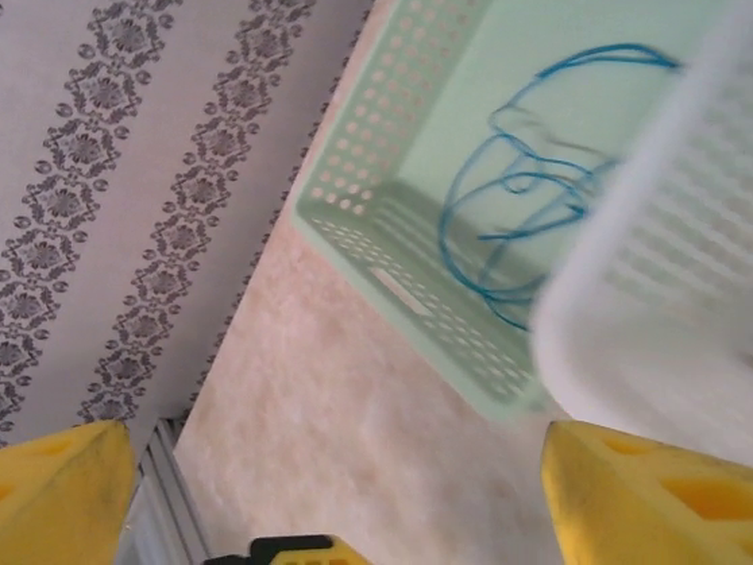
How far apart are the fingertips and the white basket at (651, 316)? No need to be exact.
8 inches
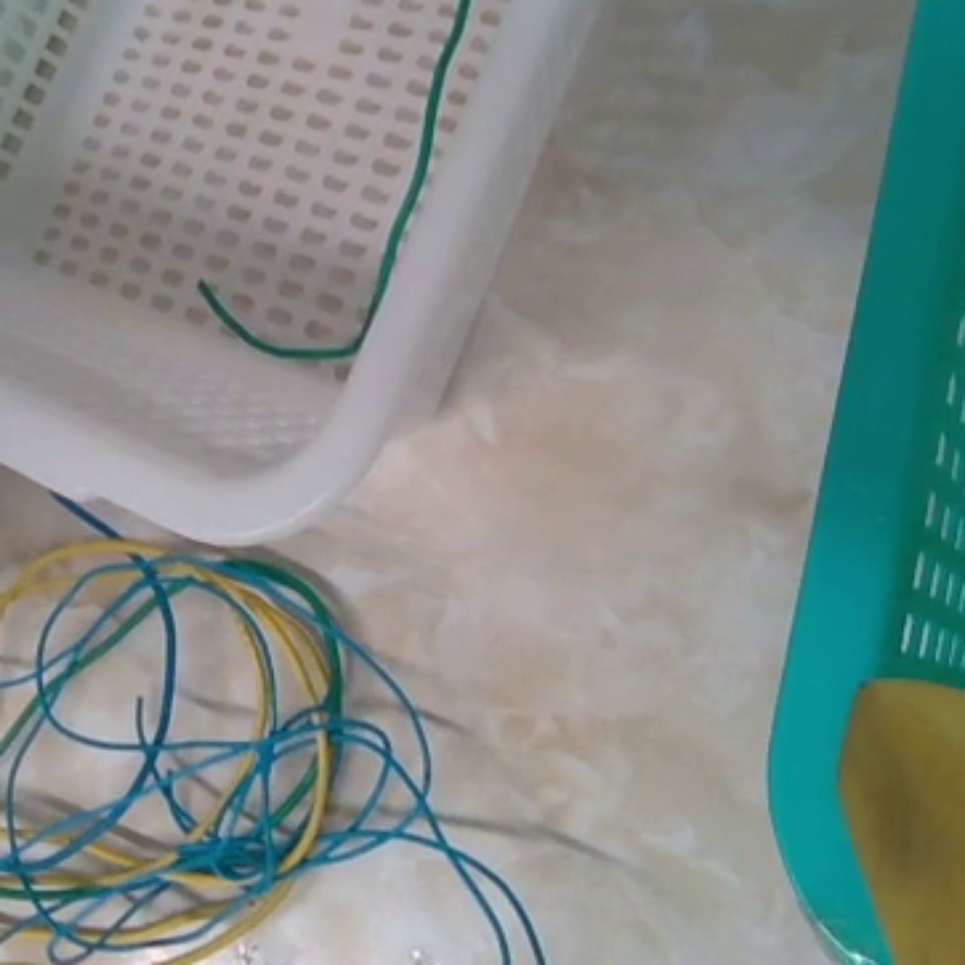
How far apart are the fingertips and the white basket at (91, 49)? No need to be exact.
14 inches
